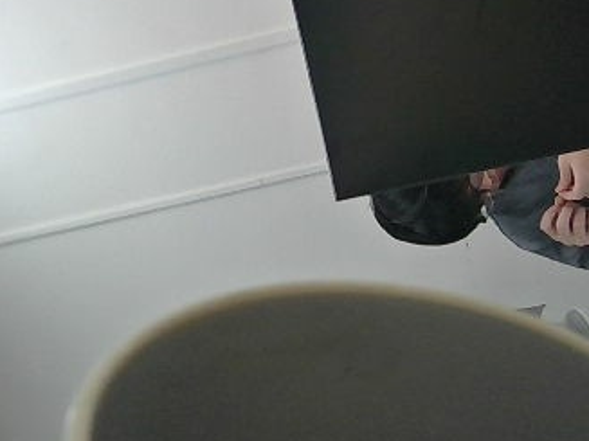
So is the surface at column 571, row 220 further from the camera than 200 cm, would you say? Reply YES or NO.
NO.

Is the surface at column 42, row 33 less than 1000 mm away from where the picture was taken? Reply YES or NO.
NO.

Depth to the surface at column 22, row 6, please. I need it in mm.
2429 mm, roughly.

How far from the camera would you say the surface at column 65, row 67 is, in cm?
I'd say 245.7 cm.

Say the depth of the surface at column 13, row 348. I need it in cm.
Looks like 264.5 cm.

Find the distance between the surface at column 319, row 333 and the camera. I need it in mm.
Approximately 143 mm.

